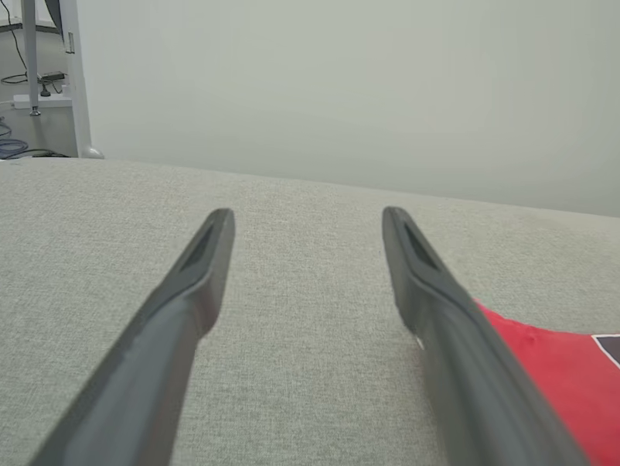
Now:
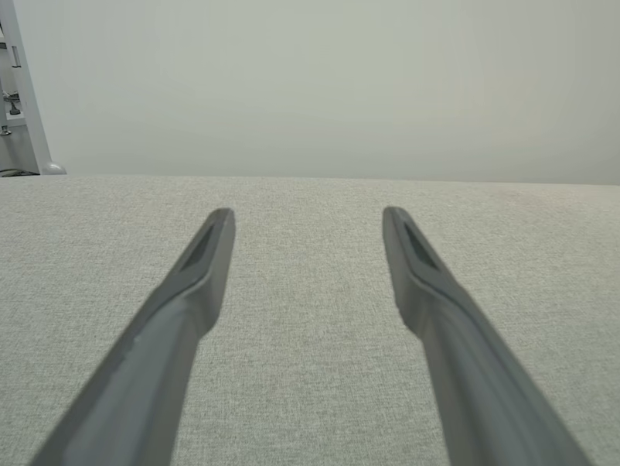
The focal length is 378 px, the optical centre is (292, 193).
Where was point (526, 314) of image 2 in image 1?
[557, 331]
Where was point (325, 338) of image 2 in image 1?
[375, 334]
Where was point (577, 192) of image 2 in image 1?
[600, 222]
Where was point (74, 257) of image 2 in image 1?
[138, 238]
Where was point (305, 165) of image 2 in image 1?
[335, 172]
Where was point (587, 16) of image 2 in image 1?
out of view
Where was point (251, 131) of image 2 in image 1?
[287, 134]
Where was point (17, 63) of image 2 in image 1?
[71, 49]
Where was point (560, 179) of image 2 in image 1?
[580, 209]
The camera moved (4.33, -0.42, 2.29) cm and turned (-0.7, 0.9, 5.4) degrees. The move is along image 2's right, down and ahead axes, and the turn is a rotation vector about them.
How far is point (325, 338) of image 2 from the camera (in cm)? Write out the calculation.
Same point in image 1: (375, 334)
Lens distortion: small
With the camera's turn undone = (375, 334) rotated by (0.7, -0.9, -5.4) degrees = (381, 320)
Parallax in x = 381 - 325 = 56 px
Pixels from centre = 381 - 292 = 89 px
Depth = (focal length * move right - pixels from centre * move ahead) / parallax = (378 * 4.33 - 89 * 2.29) / 56 = (1636.74 - 203.81) / 56 = 1432.93 / 56 = 25.6 cm
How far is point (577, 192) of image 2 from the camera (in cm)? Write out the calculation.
Same point in image 1: (600, 222)
Lens distortion: too large to triangulate
Estimated depth: about 52.3 cm
